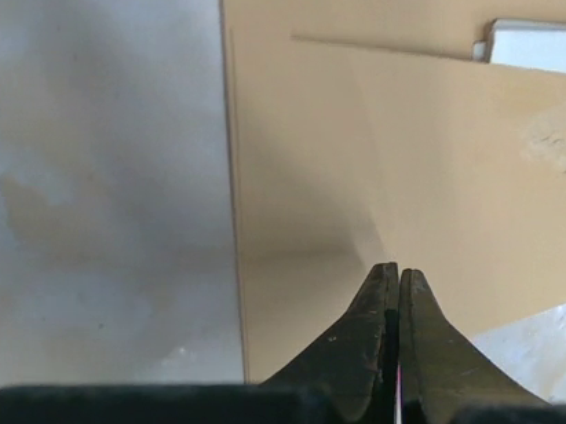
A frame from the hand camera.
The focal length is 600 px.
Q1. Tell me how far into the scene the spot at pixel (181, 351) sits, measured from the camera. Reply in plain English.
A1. Around 5.8 inches.

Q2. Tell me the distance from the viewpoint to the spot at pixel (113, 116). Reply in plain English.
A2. I'd say 5.0 inches.

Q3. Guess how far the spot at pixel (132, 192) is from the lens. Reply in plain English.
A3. Approximately 5.2 inches.

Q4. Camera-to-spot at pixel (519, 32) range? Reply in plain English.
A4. 6.1 inches or so.

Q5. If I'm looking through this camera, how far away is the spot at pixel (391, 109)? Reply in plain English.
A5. 5.9 inches from the camera.

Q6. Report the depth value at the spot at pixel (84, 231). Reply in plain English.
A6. Close to 5.1 inches.

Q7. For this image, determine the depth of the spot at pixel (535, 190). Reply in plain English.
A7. Somewhere near 7.1 inches.

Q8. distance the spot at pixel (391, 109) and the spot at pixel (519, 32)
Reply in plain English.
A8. Straight line: 1.7 inches.

